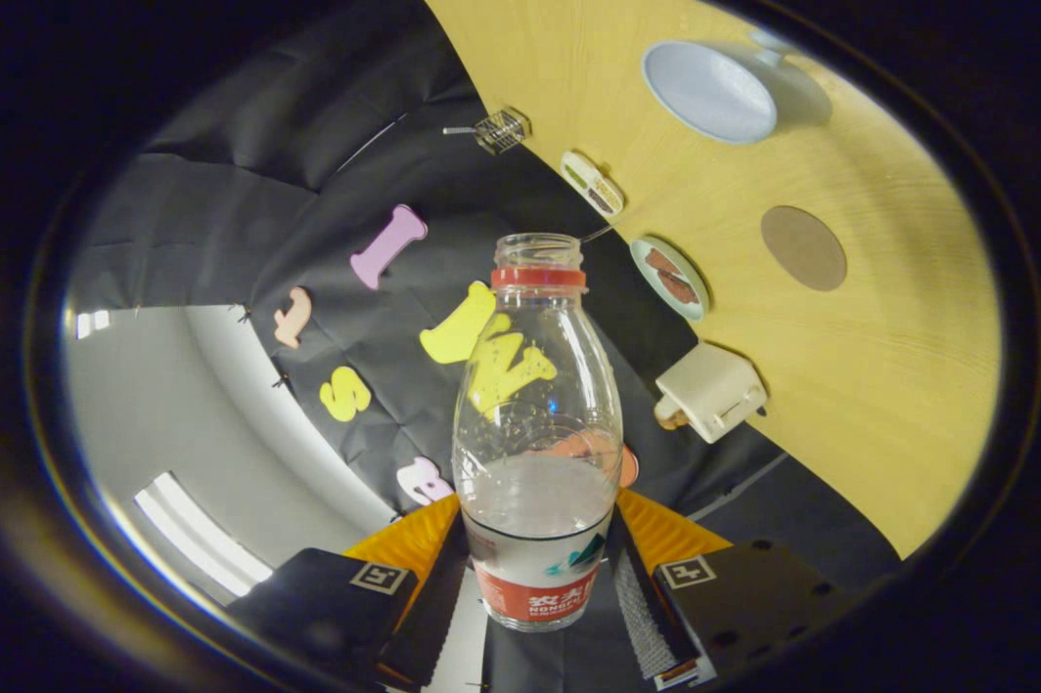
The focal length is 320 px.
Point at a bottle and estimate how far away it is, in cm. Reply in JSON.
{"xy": [538, 418], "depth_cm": 9.3}
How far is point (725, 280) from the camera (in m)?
0.398
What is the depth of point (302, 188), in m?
0.725
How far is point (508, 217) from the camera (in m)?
0.749
